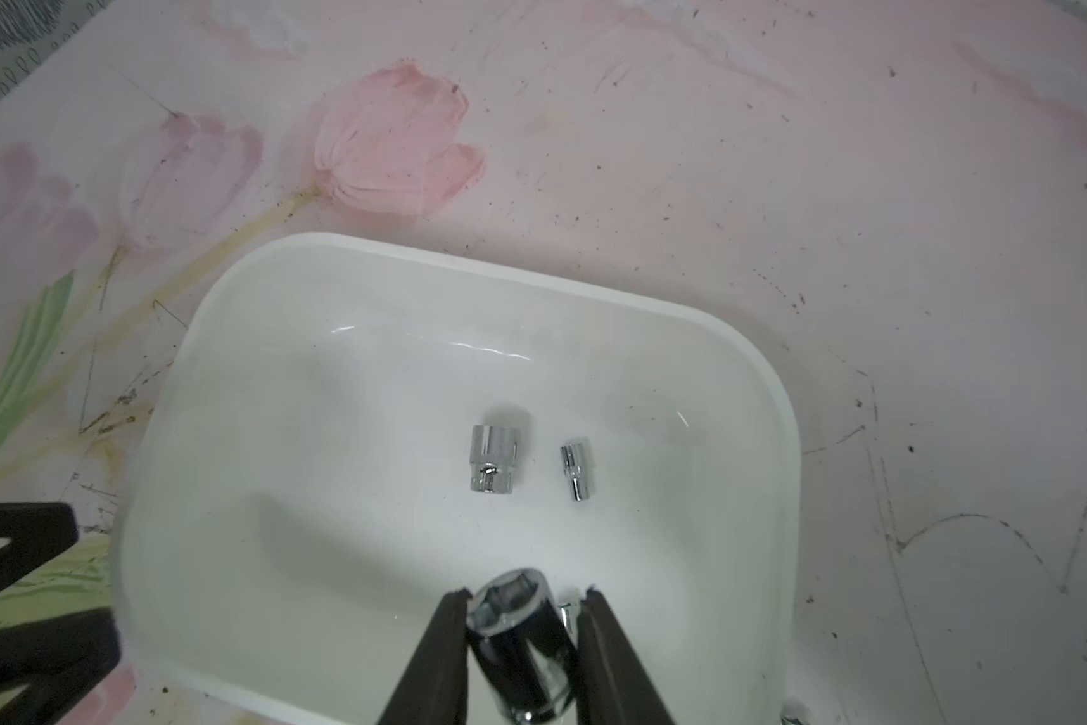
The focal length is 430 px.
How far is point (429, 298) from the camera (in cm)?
20.6
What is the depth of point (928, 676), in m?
0.194
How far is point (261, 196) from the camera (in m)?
0.266
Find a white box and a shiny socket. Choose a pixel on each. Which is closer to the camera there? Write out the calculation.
White box: at (443, 261), depth: about 17.9 cm
Shiny socket: at (519, 651), depth: about 8.3 cm
Comparison: 8.3 < 17.9
Closer to the camera: shiny socket
